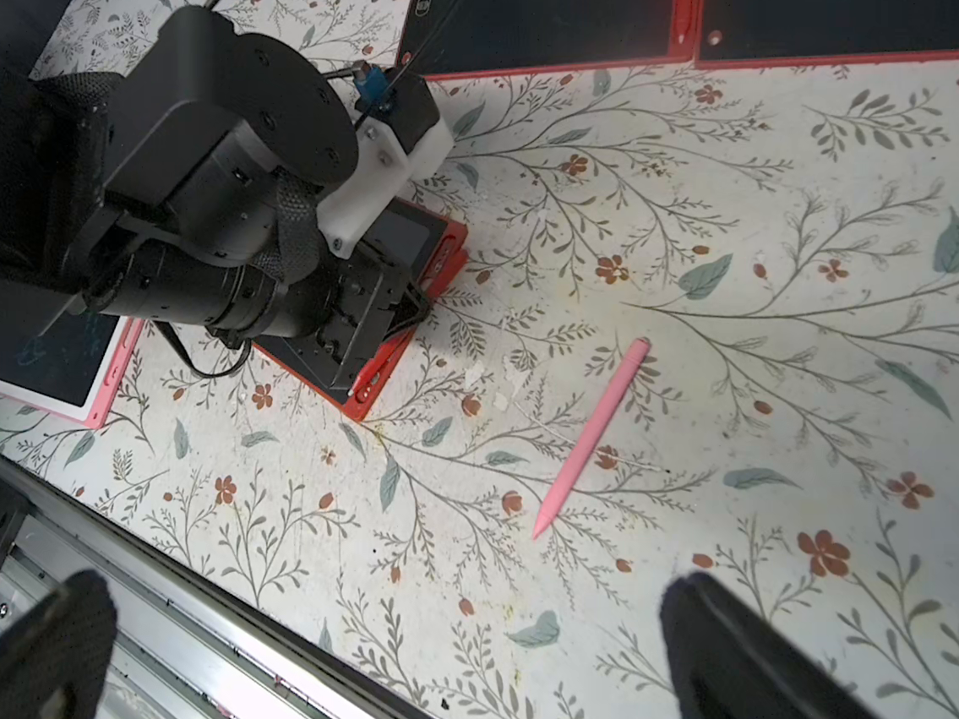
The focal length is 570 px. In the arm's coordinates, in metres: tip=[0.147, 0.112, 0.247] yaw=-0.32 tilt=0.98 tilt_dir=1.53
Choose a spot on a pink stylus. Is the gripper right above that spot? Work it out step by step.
Pink stylus: at (590, 436)
Going straight down, the gripper lands at: (572, 592)
Error right in the image: about 0.019 m
Error up in the image: about 0.072 m
Image right, in the arm's axes = (cos(yaw), sin(yaw)) = (cos(-0.32), sin(-0.32)) = (0.949, -0.315)
Image up, in the arm's axes = (-sin(yaw), cos(yaw)) = (0.315, 0.949)
Move = error right * image right + error up * image up = 0.019 * (0.949, -0.315) + 0.072 * (0.315, 0.949) = (0.041, 0.062) m
New position = tip + move = (0.147, 0.112) + (0.041, 0.062) = (0.188, 0.174) m
Distance to move = sqrt(0.041^2 + 0.062^2) = 0.074 m
Lined up (within 0.02 m)? 0.074 >= 0.02, so no
